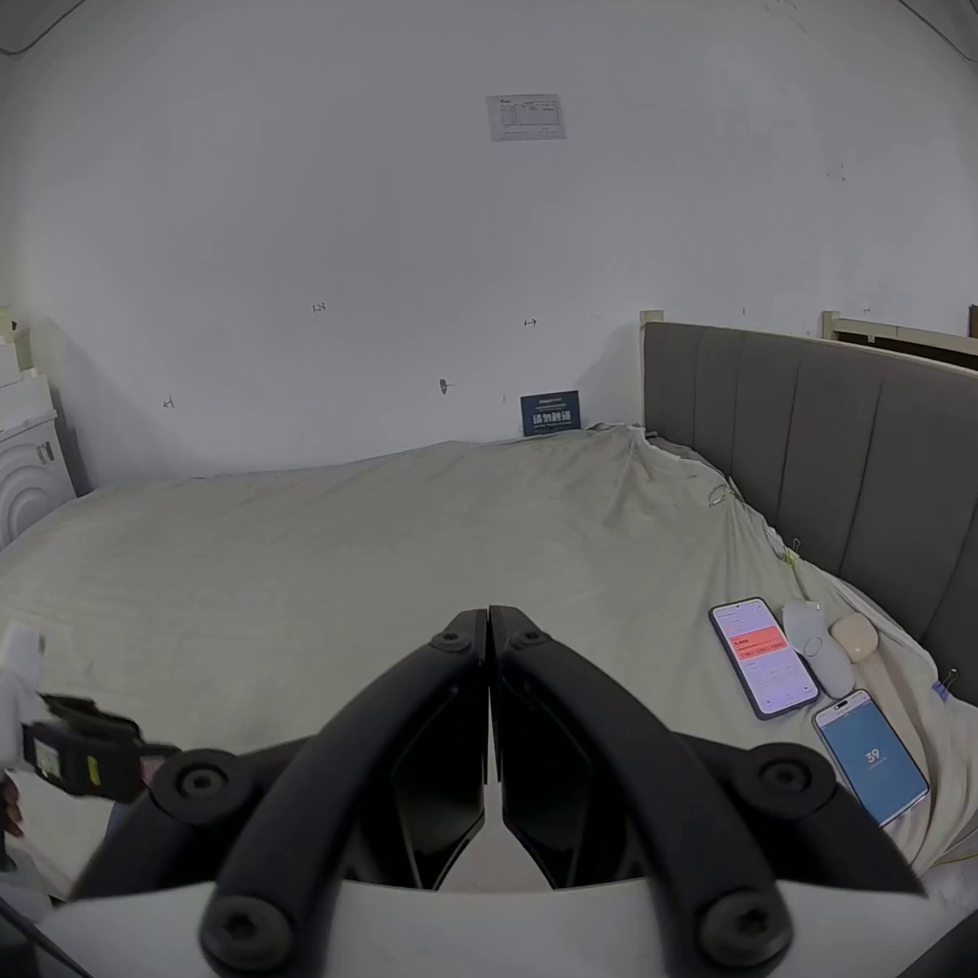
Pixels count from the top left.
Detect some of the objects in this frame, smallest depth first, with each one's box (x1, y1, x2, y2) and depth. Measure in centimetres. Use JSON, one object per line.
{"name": "smartphone", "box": [710, 597, 819, 720], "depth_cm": 30.9}
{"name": "white computer mouse", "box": [782, 600, 855, 699], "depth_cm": 33.4}
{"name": "dark blue sign", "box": [521, 391, 581, 436], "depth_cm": 123.5}

